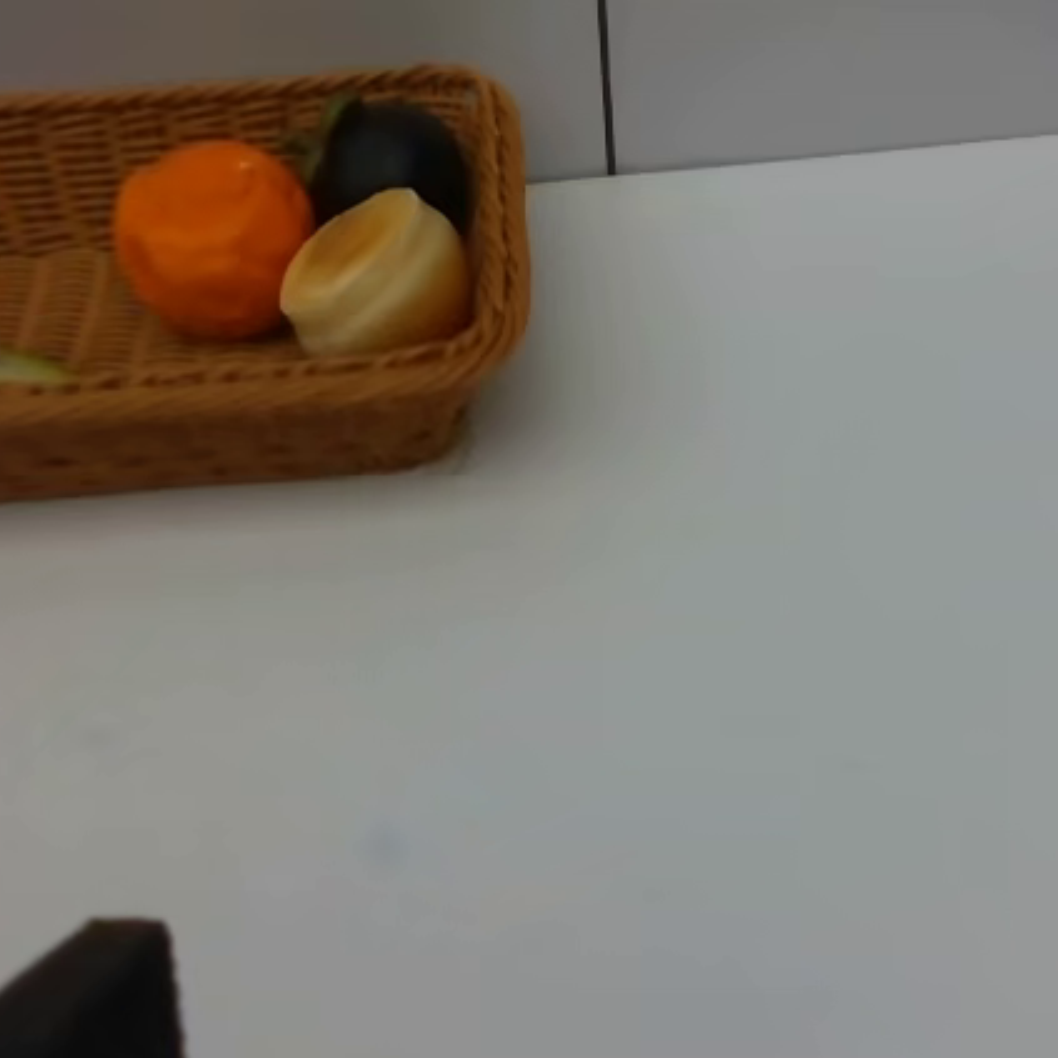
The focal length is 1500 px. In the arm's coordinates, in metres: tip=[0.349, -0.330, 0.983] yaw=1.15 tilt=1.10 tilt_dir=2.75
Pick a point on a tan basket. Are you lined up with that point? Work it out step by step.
Tan basket: pixel (163, 426)
Going straight down, the gripper lands: below the image
Error right in the image ~ -0.171 m
Error up in the image ~ 0.312 m
Image right, in the arm's axes = (cos(yaw), sin(yaw)) = (cos(1.15), sin(1.15)) = (0.408, 0.913)
Image up, in the arm's axes = (-sin(yaw), cos(yaw)) = (-0.913, 0.408)
Move = error right * image right + error up * image up = -0.171 * (0.408, 0.913) + 0.312 * (-0.913, 0.408) = (-0.355, -0.029) m
New position = tip + move = (0.349, -0.330) + (-0.355, -0.029) = (-0.006, -0.359) m
Length of the move = sqrt((-0.355)**2 + (-0.029)**2) = 0.356 m
Lined up (within 0.02 m)? 0.356 >= 0.02, so no
